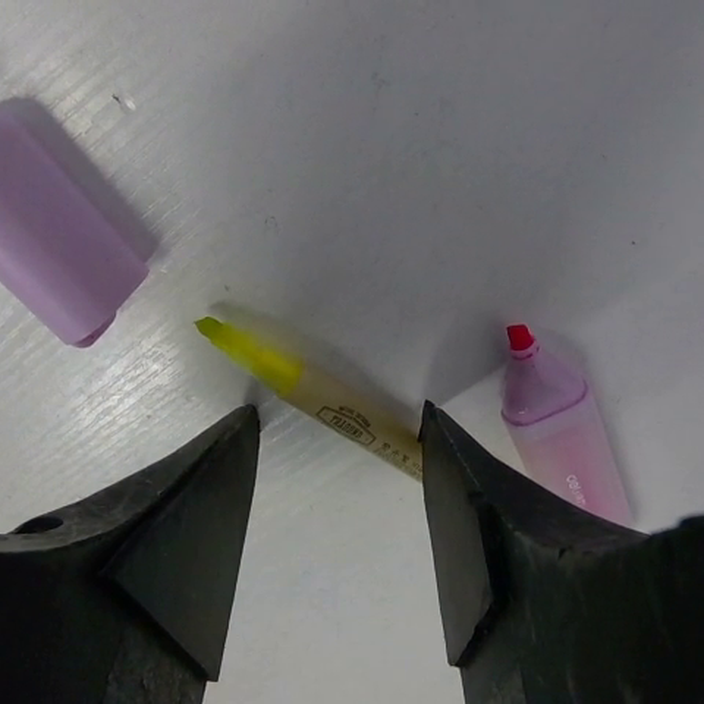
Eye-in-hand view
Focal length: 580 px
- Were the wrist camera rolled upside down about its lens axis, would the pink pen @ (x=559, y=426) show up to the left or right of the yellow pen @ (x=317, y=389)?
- left
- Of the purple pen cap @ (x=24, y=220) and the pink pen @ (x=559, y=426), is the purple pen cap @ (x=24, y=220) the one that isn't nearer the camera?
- no
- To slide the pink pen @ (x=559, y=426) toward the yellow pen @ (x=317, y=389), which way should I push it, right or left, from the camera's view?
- left
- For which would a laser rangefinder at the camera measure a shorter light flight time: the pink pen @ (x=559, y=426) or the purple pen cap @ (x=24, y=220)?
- the purple pen cap
